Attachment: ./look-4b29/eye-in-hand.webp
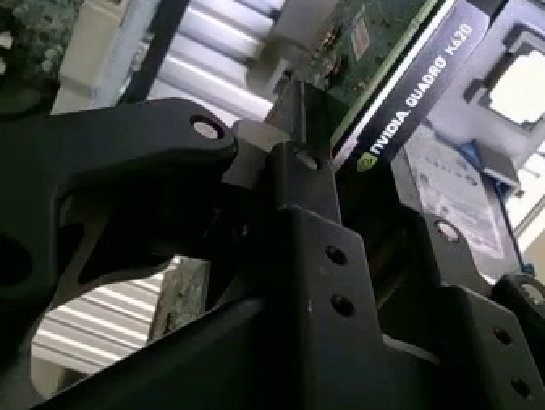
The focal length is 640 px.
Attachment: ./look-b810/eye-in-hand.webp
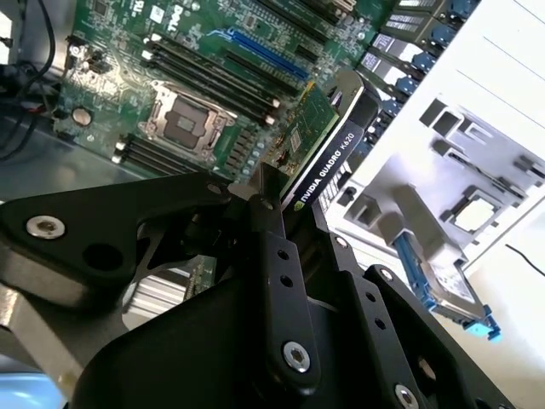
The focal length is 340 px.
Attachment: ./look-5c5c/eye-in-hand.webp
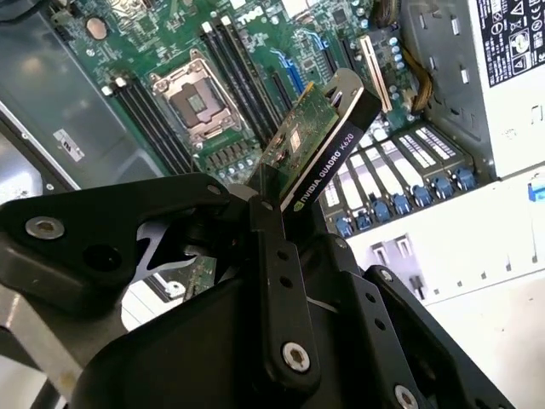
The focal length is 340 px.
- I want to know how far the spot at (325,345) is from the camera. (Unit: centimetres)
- The depth is 7.7 cm.
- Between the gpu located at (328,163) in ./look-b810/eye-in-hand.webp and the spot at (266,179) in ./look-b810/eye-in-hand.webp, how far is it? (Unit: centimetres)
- Around 2.6 cm, point to point.
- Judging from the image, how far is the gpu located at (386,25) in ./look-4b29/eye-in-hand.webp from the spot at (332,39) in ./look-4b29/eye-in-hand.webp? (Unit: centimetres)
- Roughly 3.1 cm in a straight line.
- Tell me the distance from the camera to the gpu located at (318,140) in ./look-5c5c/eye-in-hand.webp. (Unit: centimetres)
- Somewhere near 12.7 cm.
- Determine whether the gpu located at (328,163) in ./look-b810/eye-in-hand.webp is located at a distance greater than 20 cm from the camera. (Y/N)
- N.
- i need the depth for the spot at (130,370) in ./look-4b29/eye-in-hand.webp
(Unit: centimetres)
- 7.0 cm, roughly.
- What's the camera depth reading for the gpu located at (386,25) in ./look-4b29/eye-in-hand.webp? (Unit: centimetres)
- Roughly 13.0 cm from the viewpoint.
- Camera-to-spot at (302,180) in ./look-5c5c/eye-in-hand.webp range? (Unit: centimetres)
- 13.1 cm from the camera.
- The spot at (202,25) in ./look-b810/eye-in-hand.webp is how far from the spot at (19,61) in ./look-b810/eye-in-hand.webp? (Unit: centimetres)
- Just about 21.3 cm.
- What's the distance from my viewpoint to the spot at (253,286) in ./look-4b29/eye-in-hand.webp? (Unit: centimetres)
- The camera is 9.7 cm from the spot at (253,286) in ./look-4b29/eye-in-hand.webp.
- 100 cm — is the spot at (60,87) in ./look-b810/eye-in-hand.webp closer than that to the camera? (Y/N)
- Y.
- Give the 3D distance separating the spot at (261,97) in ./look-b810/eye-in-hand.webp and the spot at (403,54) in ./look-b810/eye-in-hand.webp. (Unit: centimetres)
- Approximately 16.3 cm.
